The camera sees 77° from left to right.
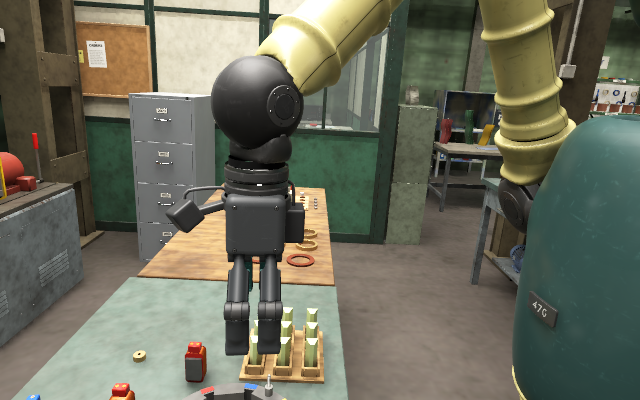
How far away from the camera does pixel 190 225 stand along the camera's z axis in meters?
0.38

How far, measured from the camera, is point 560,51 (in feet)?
9.62

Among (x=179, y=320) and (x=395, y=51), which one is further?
(x=395, y=51)

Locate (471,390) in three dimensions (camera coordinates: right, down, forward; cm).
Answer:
(77.4, 97.3, 205.7)

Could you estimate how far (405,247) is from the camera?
3.90 metres

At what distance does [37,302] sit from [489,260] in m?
3.50

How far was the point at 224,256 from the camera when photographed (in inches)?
58.75

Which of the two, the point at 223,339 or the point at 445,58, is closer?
the point at 223,339

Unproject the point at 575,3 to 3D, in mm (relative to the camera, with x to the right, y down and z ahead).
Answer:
(1765, -1357, 2780)

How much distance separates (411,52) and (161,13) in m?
5.24

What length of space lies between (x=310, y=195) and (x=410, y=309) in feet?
3.65

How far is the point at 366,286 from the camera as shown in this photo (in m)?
3.08

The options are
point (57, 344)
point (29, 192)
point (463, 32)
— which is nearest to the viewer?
point (57, 344)

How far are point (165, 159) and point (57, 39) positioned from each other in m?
1.32

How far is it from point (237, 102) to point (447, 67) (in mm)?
7986

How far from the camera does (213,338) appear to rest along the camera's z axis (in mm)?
982

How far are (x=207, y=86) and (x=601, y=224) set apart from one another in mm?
3440

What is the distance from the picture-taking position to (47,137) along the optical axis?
117.44 inches

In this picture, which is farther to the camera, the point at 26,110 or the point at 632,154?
the point at 26,110

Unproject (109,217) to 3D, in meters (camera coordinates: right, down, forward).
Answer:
(-2.000, 0.166, 3.824)

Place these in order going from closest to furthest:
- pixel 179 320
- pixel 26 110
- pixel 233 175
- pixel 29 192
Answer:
pixel 233 175 → pixel 179 320 → pixel 29 192 → pixel 26 110

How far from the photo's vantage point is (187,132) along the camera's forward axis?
2.98m

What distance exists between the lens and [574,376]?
0.56 meters
